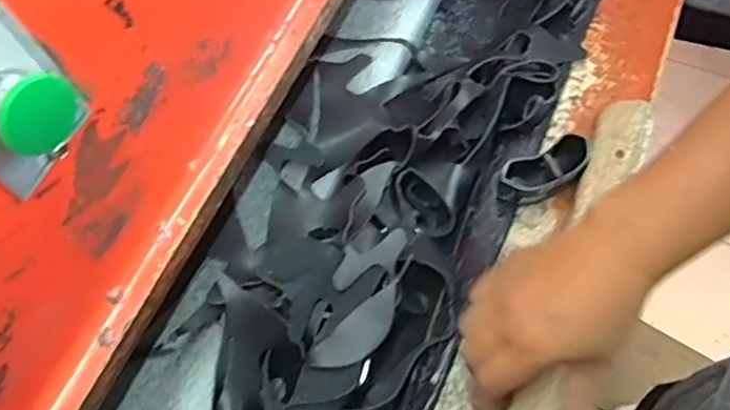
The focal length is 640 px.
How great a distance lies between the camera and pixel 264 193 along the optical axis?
528 mm

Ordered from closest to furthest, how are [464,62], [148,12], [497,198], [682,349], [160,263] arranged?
1. [148,12]
2. [160,263]
3. [497,198]
4. [464,62]
5. [682,349]

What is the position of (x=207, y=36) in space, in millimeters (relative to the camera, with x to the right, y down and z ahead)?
(-108, -116, 435)

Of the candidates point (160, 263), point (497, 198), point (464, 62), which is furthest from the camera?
point (464, 62)

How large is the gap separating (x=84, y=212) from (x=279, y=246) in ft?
0.48

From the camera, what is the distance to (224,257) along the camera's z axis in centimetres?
50.4

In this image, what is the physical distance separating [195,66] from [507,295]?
0.838 feet

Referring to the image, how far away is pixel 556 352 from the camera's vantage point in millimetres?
373

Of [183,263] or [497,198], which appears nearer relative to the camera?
[183,263]

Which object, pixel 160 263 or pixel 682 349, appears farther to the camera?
pixel 682 349

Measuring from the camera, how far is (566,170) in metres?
0.51

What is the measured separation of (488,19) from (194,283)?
37.5 centimetres

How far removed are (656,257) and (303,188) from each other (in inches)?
10.73

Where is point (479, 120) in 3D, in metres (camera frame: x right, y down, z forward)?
(0.101, -0.075, 0.563)

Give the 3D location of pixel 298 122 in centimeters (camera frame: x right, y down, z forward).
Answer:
(-5.7, -7.1, 54.4)

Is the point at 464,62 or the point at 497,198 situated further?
the point at 464,62

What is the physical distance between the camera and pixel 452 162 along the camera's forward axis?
527mm

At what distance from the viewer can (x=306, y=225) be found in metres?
0.51

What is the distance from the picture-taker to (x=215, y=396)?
1.515 feet

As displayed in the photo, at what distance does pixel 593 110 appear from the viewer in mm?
558

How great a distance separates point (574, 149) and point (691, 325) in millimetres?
1187

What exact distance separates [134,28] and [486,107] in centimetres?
31.8

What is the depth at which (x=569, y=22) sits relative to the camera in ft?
1.94
